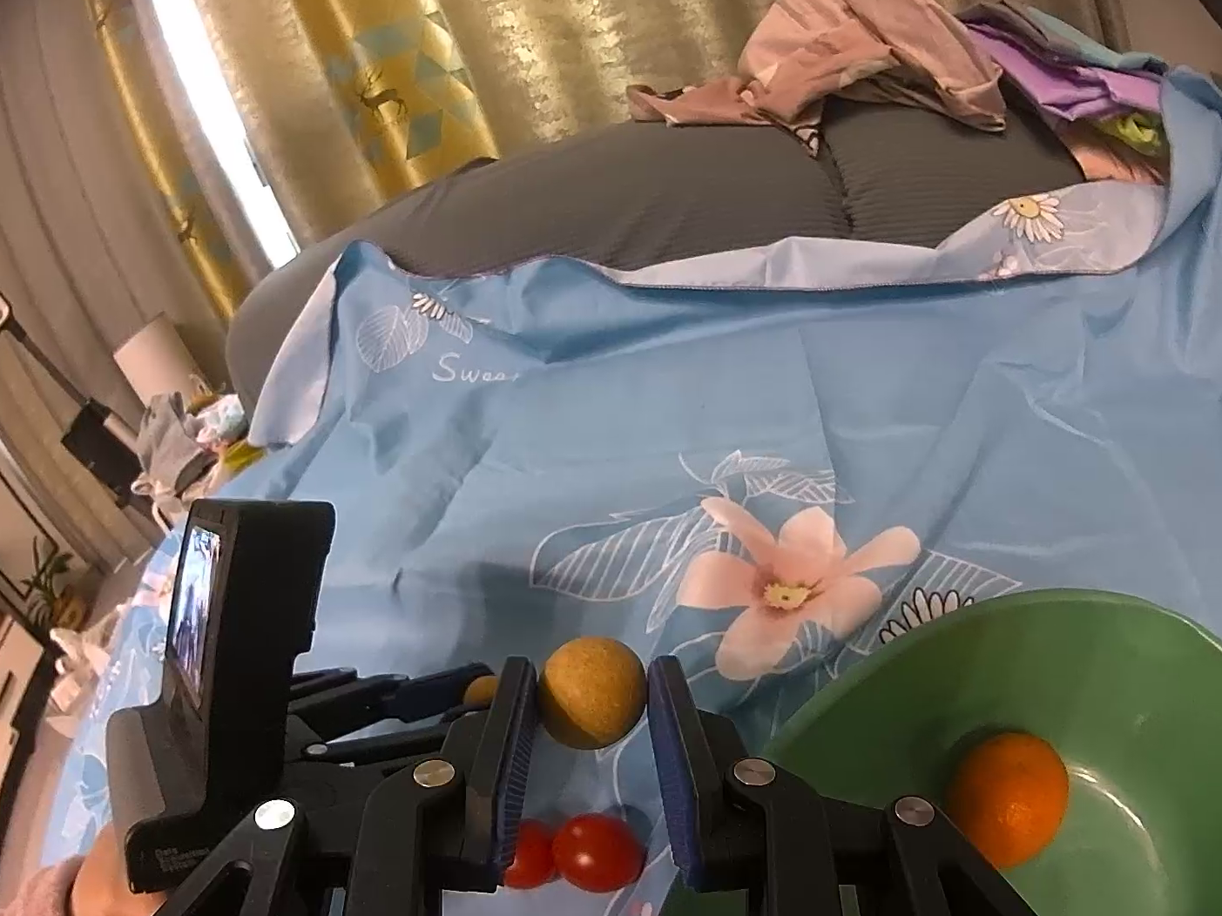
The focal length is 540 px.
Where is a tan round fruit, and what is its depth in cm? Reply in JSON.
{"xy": [592, 697], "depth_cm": 11.2}
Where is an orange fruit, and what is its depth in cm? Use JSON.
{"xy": [1009, 795], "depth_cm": 11.0}
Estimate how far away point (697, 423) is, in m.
0.343
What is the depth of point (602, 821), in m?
0.167
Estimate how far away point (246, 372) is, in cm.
59.2
